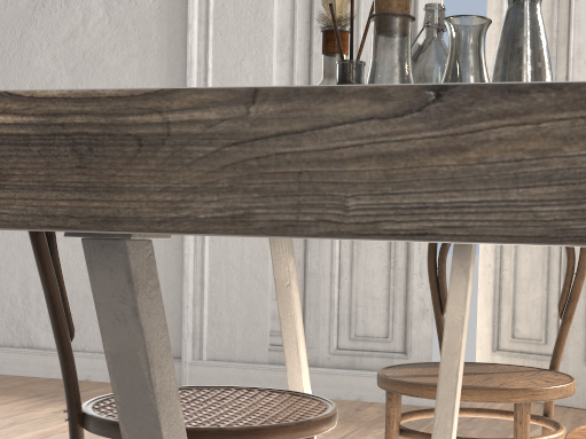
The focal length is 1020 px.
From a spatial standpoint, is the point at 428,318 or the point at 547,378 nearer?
the point at 547,378

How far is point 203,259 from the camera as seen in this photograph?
16.0ft

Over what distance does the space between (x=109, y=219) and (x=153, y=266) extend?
1.86 ft

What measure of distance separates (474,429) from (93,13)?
2744mm

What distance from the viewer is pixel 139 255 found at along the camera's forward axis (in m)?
0.76

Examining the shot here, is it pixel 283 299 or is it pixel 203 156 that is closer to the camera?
pixel 203 156

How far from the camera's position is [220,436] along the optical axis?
1.55 metres

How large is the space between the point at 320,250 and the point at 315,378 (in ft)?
1.93

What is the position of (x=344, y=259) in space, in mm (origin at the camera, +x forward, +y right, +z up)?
(4658, 237, -184)

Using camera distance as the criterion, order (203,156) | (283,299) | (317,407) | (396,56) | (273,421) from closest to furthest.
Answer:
(203,156) < (396,56) < (273,421) < (317,407) < (283,299)

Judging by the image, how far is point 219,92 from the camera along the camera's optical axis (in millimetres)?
207

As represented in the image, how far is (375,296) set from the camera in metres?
4.60

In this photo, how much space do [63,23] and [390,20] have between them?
441cm

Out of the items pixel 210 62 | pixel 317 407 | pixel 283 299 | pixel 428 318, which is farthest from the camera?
pixel 210 62

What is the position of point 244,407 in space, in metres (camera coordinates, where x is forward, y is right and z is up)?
(1.78, -0.08, -0.33)

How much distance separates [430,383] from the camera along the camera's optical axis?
2068 millimetres

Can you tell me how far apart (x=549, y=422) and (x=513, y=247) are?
2.50 metres

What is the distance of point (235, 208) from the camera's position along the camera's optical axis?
0.20m

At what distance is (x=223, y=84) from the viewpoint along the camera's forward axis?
4.85 metres

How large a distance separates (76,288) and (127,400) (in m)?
4.44

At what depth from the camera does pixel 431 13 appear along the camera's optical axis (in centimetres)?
145

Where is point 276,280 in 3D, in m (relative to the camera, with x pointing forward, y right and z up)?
(2.06, -0.03, -0.12)
